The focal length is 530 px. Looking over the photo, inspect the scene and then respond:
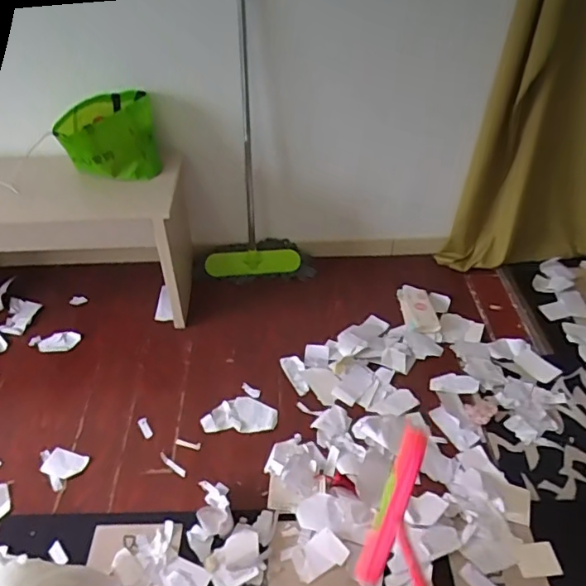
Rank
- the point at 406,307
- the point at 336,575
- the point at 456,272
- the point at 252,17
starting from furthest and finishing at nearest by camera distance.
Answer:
the point at 456,272, the point at 406,307, the point at 252,17, the point at 336,575

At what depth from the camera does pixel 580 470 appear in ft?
4.732

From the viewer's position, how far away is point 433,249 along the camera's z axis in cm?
219.9

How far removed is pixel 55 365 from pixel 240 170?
0.923 metres

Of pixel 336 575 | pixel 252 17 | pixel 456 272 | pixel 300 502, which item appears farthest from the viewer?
pixel 456 272

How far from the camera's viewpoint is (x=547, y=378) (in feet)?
5.541

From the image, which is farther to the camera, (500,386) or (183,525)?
(500,386)

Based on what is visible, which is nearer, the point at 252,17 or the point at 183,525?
the point at 183,525

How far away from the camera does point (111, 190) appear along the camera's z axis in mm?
1650

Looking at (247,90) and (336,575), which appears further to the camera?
(247,90)

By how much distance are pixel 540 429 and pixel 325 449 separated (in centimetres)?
62.4

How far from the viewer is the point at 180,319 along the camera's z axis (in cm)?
186.5

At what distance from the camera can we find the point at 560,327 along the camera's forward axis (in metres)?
1.859

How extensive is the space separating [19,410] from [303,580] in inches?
38.59

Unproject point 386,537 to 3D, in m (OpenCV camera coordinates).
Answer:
(0.187, 0.492, 1.066)

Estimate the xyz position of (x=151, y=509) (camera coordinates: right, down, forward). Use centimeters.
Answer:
(-37.7, 57.5, 140.7)

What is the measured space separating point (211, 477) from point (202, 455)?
2.87 inches

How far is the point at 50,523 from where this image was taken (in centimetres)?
135.6

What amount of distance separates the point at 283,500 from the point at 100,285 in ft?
3.810

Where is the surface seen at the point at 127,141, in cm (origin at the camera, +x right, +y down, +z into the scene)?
(-52.0, -47.6, 167.1)

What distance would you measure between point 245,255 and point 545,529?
1.345 metres

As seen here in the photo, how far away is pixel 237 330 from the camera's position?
1985mm

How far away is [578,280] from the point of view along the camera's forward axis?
79.43 inches
